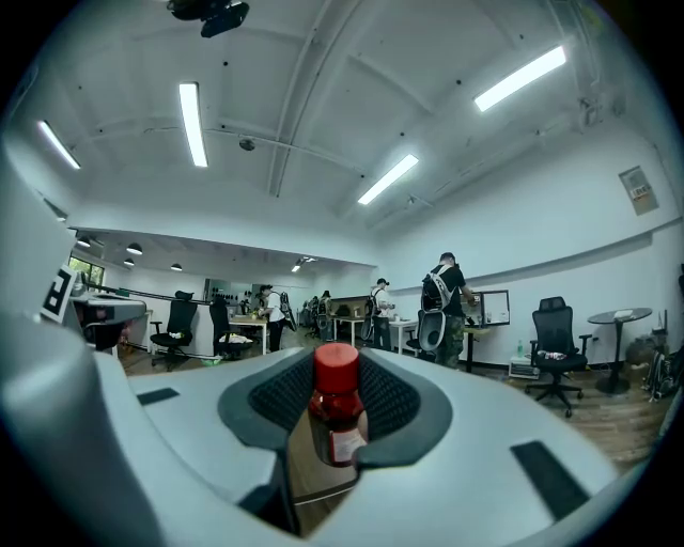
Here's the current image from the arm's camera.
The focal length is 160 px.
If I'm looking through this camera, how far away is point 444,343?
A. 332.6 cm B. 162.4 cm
B
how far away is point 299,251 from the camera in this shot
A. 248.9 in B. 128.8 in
B
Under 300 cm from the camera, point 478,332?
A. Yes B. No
A
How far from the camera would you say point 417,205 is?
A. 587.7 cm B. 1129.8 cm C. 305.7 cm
C
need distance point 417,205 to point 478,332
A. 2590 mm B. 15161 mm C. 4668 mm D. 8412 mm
A
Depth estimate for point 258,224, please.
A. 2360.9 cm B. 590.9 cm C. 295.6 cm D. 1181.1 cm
C
